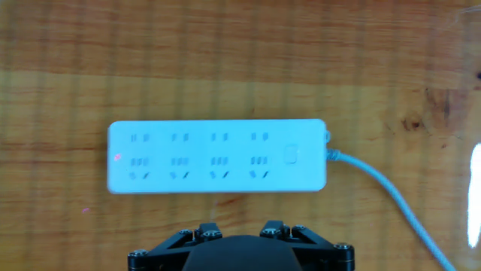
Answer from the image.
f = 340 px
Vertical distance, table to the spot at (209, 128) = 2.8 cm
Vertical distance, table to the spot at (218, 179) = 2.8 cm
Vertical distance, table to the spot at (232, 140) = 2.8 cm
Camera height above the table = 38.6 cm
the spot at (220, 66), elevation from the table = 0.0 cm
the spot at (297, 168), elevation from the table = 2.8 cm
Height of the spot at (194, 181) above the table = 2.8 cm
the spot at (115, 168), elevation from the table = 2.9 cm
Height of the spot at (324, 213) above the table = 0.0 cm
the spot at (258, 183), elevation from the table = 2.8 cm
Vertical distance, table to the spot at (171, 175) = 2.8 cm
